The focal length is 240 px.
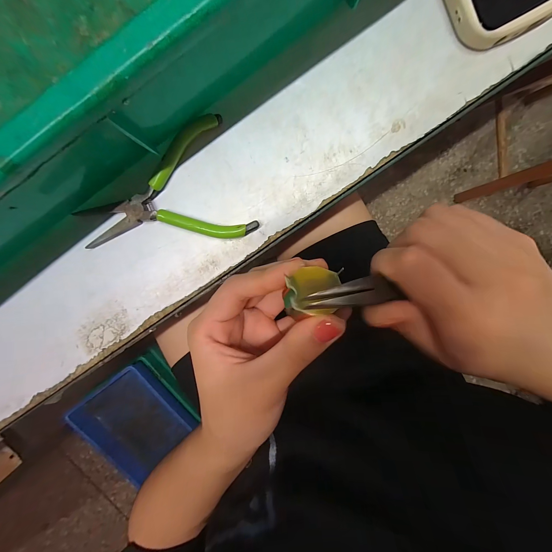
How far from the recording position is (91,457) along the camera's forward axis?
1059 millimetres

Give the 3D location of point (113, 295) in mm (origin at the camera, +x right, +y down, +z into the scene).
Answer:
(-121, 15, 179)

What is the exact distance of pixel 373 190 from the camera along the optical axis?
0.860 metres

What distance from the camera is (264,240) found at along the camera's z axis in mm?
176

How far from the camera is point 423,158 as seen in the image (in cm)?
84.8

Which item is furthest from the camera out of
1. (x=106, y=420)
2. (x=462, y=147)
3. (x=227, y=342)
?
(x=462, y=147)

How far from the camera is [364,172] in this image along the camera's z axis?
17.0cm

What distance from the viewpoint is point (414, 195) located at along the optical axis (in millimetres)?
877

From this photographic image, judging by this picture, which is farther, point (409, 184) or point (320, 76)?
point (409, 184)

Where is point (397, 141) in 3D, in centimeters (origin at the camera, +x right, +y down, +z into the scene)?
(8.5, -9.3, 16.7)

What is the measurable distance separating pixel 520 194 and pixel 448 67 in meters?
1.077

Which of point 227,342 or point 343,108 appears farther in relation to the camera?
point 343,108

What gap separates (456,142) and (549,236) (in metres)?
0.502

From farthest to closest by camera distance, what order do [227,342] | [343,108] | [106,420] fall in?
1. [106,420]
2. [343,108]
3. [227,342]

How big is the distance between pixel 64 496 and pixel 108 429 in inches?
28.89

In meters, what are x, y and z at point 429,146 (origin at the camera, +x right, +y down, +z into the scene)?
(0.531, -0.449, 0.832)

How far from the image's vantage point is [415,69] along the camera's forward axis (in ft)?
0.527

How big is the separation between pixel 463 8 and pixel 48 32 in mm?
258

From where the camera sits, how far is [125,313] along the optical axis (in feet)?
0.596

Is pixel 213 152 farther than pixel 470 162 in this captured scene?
No

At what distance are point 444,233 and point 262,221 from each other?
109 millimetres

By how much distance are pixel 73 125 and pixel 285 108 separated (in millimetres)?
123

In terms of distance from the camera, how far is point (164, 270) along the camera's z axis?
0.585 ft
